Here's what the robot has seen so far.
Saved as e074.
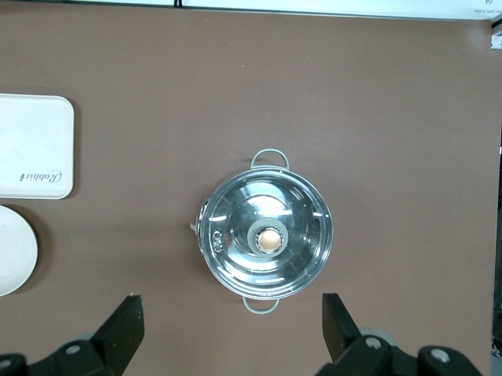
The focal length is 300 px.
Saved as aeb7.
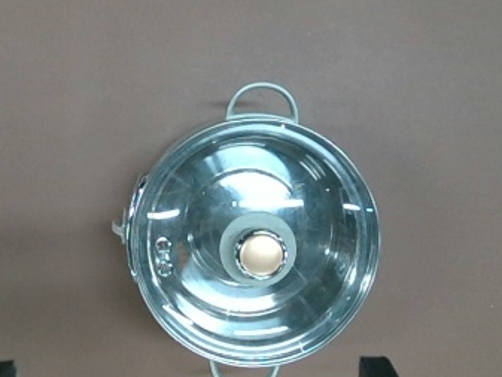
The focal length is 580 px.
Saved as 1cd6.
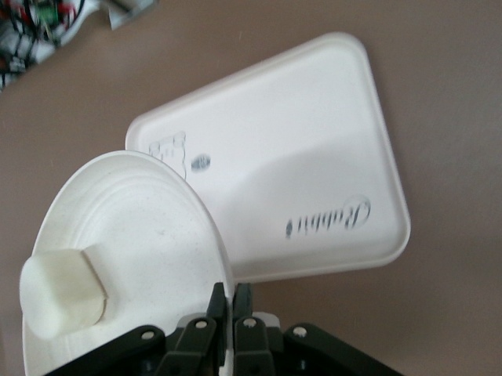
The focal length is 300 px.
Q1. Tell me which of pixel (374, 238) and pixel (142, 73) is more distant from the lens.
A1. pixel (142, 73)

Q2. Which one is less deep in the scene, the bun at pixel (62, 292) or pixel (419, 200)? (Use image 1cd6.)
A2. the bun at pixel (62, 292)

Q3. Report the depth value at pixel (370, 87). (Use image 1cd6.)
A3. 27.7 centimeters

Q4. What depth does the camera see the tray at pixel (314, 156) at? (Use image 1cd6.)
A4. 29.8 centimeters

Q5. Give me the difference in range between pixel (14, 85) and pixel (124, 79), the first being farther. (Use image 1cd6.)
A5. 10.4 centimeters

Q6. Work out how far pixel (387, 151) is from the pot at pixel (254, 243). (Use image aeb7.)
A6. 26.4 centimeters

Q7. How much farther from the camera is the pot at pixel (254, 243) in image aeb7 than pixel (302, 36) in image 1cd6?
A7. 20.1 centimeters

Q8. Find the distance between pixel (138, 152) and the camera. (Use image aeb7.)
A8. 67.1 centimeters

